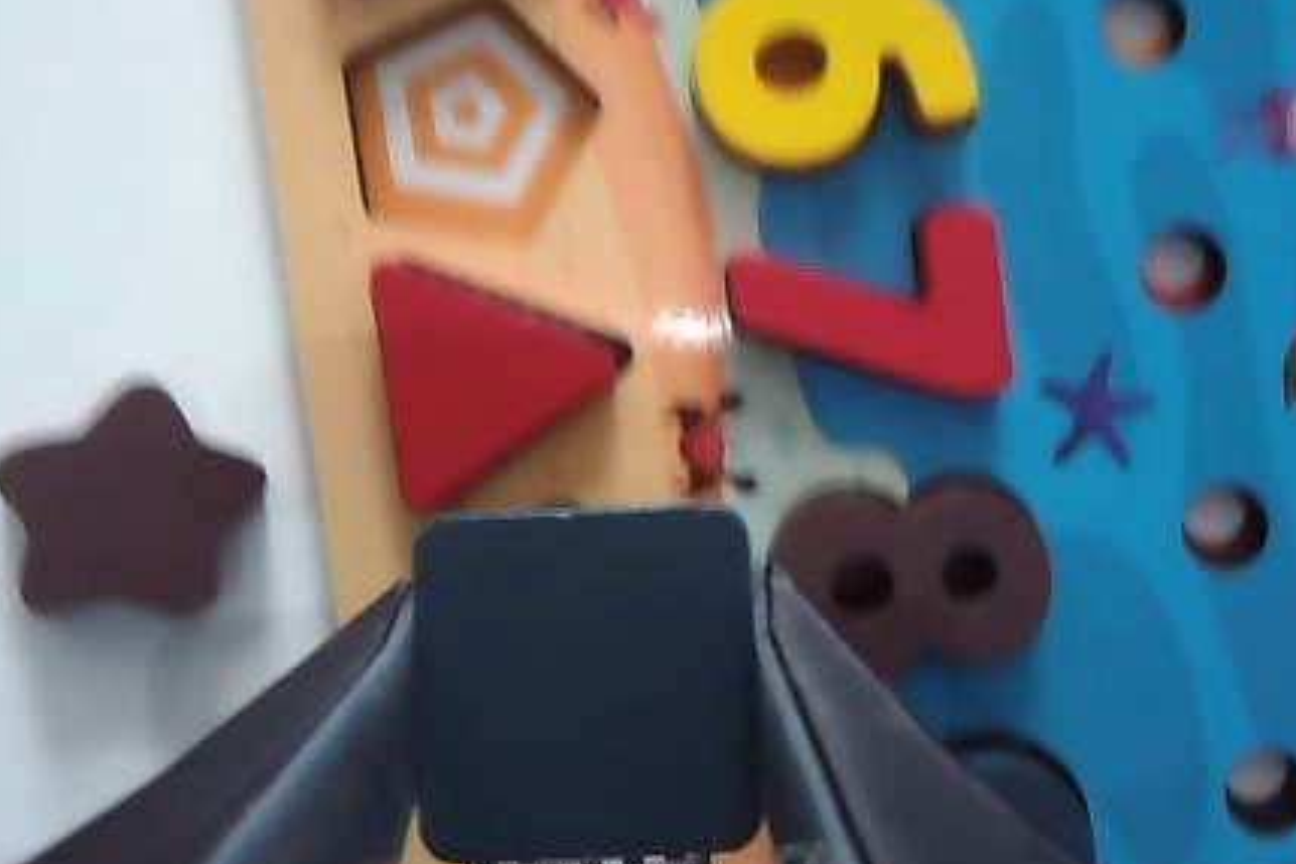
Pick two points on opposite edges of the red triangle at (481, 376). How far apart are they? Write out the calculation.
True size ≈ 3.2 cm
Opposite edges: (384, 390), (629, 356)
Apparent size = √((629 - 384)² + (390 - 356)²) = 247 px
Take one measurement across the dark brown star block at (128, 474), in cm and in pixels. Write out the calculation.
True size ≈ 2.7 cm
Opposite edges: (128, 388), (128, 602)
Apparent size = 602 - 388 = 214 px
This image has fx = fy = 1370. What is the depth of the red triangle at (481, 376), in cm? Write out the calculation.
Distance from the camera = focal length × true size / apparent size = 1370 × 3.2 / 247 = 17.7 cm
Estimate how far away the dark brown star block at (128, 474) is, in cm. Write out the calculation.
Distance from the camera = focal length × true size / apparent size = 1370 × 2.7 / 214 = 17.3 cm
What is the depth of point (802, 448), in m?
0.185
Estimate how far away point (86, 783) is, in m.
0.177
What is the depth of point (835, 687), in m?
0.100
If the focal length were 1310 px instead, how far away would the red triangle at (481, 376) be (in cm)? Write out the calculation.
Distance from the camera = focal length × true size / apparent size = 1310 × 3.2 / 247 = 17.0 cm
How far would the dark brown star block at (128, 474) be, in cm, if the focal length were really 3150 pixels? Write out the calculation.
Distance from the camera = focal length × true size / apparent size = 3150 × 2.7 / 214 = 39.7 cm
